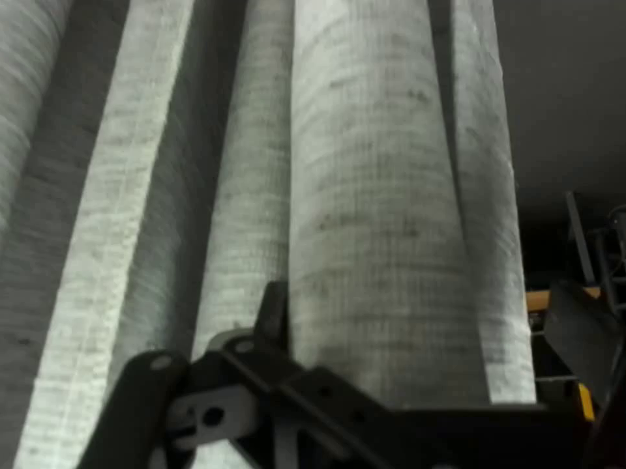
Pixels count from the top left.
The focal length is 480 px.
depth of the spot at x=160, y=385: 10 centimeters
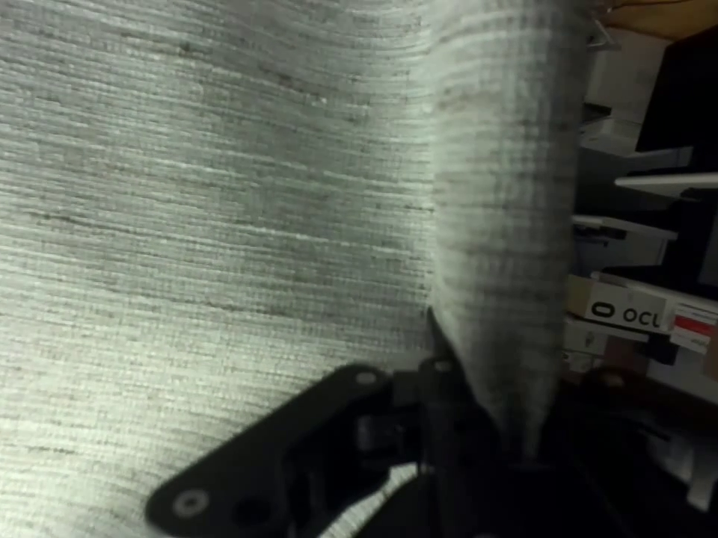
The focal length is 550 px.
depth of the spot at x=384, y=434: 12 centimeters
